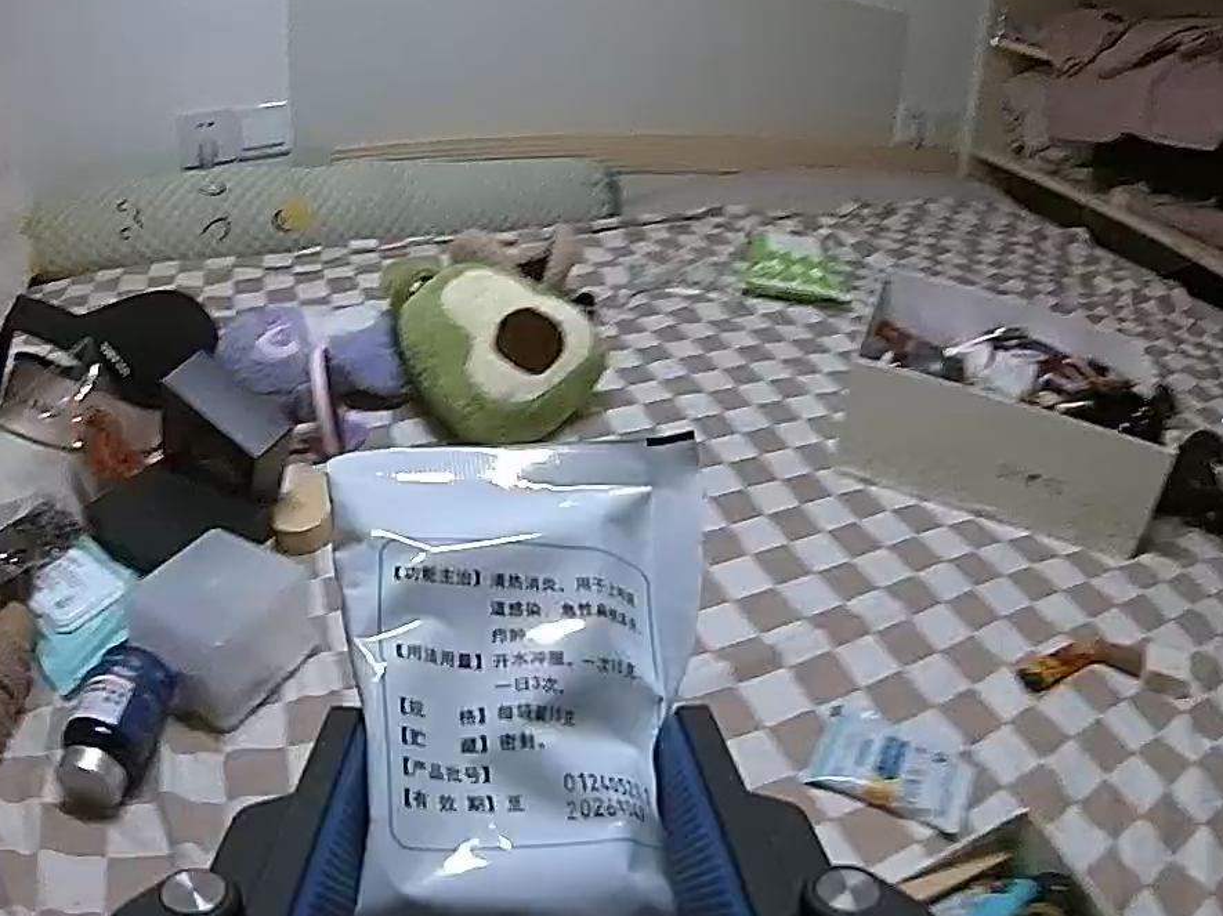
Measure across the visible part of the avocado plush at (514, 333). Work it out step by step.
Real size ≈ 16.9 cm
Edge pixels: (405, 362), (588, 315)
Size in the image = √((588 − 405)² + (362 − 315)²) = 189 px
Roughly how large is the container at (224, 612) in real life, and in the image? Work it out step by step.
Real size ≈ 10.3 cm
Edge pixels: (169, 560), (282, 680)
Size in the image = √((282 − 169)² + (680 − 560)²) = 165 px
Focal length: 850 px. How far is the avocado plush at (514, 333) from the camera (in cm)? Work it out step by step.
Depth = focal length × real size ÷ size in the image = 850 × 16.9 ÷ 189 = 76.0 cm
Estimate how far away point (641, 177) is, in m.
1.396
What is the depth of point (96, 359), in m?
0.608
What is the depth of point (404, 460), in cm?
14.3
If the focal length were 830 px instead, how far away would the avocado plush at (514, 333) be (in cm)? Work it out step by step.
Depth = focal length × real size ÷ size in the image = 830 × 16.9 ÷ 189 = 74.2 cm
